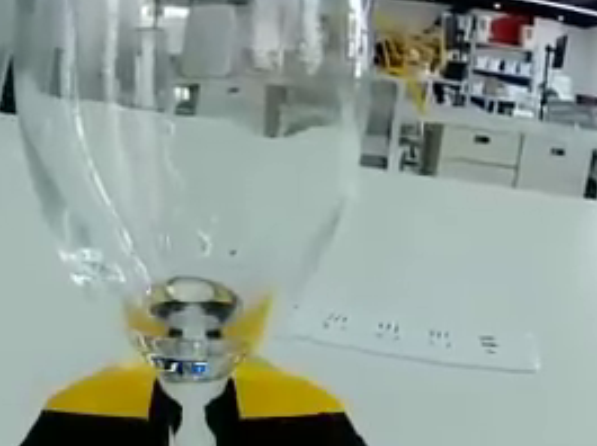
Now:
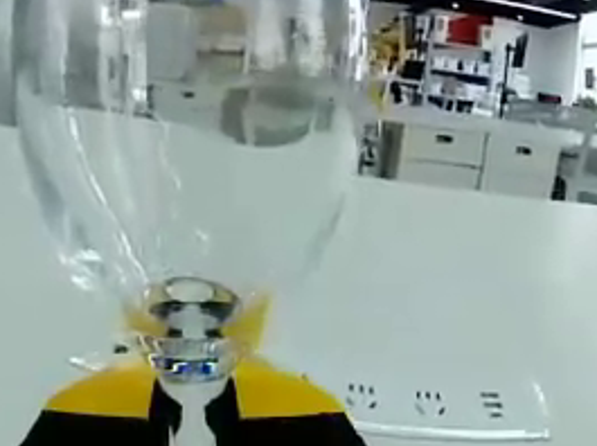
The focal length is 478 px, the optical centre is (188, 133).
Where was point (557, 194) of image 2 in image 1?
[589, 195]
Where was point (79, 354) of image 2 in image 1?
hidden
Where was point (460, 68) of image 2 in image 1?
[502, 69]
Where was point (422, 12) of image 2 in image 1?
[464, 12]
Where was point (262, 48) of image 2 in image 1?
moved
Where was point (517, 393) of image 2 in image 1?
[514, 344]
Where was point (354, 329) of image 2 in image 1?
[386, 292]
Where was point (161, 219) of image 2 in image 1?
moved
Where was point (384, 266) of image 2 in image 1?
[413, 247]
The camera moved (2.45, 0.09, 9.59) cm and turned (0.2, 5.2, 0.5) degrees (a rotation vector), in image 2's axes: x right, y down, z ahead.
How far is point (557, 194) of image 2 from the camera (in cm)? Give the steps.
Same point in image 1: (589, 195)
Lens distortion: too large to triangulate
Estimated depth ≈ 187.1 cm
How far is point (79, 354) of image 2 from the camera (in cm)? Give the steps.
Same point in image 1: hidden, so can't triangulate
Estimated depth ≈ 28.4 cm
